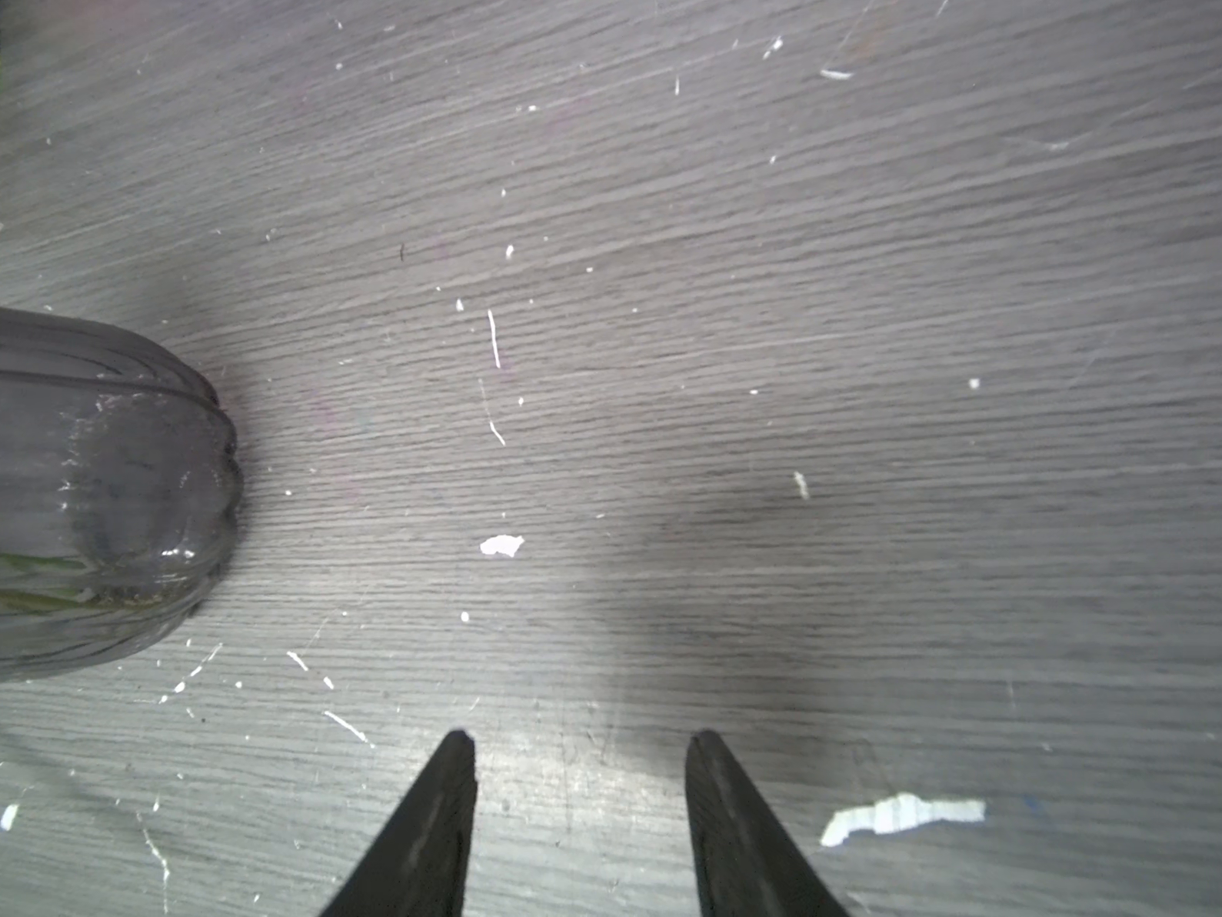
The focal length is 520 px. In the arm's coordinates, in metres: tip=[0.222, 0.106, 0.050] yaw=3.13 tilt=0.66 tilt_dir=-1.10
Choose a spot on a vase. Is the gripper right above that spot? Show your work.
Vase: at (38, 488)
Going straight down, the gripper lands at: (637, 686)
Gap right in the image ≈ -0.142 m
Gap up in the image ≈ 0.048 m
Image right, in the arm's axes = (cos(yaw), sin(yaw)) = (cos(3.13), sin(3.13)) = (-1.000, 0.012)
Image up, in the arm's axes = (-sin(yaw), cos(yaw)) = (-0.012, -1.000)
Move = gap right × image right + gap up × image up = -0.142 × (-1.000, 0.012) + 0.048 × (-0.012, -1.000) = (0.141, -0.050) m
New position = tip + move = (0.222, 0.106) + (0.141, -0.050) = (0.363, 0.056) m
Length of the move = √(0.141² + (-0.050)²) = 0.150 m
Lined up (within 0.02 m)? 0.150 ≥ 0.02, so no
